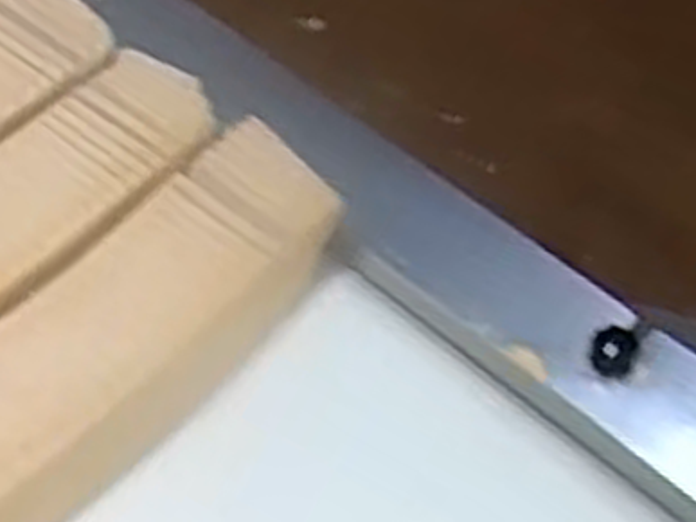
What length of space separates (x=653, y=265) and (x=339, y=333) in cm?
158.4

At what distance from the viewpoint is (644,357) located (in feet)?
2.398

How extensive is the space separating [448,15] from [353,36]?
15.4 cm

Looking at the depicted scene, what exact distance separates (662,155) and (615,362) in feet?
5.093

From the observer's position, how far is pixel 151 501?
0.676 metres

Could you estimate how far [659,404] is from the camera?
0.718 meters

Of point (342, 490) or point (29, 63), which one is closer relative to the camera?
point (342, 490)

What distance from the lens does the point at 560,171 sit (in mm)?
2273

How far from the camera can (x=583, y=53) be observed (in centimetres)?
225.3

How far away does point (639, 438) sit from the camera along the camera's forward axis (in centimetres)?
70.8

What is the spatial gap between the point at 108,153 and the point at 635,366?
11.52 inches

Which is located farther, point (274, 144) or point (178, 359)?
point (274, 144)

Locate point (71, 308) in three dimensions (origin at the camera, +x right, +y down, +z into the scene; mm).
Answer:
(-135, 23, 664)

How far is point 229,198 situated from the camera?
720mm

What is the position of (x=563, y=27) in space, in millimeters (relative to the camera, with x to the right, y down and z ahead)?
(331, -364, 2255)

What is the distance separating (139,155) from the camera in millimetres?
734

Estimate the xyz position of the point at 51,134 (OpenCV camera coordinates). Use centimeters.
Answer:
(-16.0, -6.9, 73.7)

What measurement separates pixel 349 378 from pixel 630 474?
0.143 m

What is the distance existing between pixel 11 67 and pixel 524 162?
1.595m

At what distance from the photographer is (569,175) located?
2.266 meters

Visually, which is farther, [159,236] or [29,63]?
[29,63]
